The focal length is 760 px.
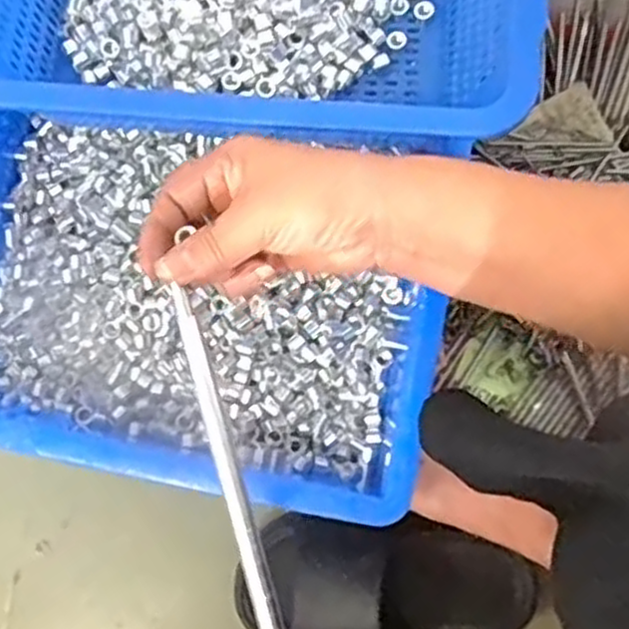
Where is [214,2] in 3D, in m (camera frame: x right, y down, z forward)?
(-0.060, -0.189, 0.445)

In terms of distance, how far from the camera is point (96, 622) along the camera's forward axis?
0.707m

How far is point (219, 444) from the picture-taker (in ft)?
1.207

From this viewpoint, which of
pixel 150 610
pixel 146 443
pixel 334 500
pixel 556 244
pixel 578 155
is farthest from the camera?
pixel 150 610

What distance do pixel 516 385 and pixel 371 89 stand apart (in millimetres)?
271

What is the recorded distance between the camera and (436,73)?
0.468 m

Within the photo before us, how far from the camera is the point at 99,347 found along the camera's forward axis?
1.617ft

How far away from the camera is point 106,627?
70.6 centimetres

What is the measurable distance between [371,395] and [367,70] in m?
0.206

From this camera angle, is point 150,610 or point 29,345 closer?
point 29,345

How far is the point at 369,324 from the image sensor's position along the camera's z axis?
0.487 meters

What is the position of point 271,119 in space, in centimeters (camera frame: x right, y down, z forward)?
(-2.2, -10.1, 38.6)

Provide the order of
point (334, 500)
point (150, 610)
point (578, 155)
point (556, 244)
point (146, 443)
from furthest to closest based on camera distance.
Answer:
point (150, 610)
point (578, 155)
point (146, 443)
point (334, 500)
point (556, 244)

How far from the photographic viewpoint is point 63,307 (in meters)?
0.498

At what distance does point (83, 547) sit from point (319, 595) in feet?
0.780

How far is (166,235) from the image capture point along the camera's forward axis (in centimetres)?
36.8

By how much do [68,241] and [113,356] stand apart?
87mm

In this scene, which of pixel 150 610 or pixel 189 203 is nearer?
pixel 189 203

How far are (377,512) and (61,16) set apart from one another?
360 millimetres

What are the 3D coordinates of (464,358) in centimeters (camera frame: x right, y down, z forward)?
(11.9, 3.4, 62.9)

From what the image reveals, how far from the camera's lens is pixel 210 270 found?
358 millimetres

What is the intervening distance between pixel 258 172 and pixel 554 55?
400 mm

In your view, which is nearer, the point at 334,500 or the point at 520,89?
the point at 520,89
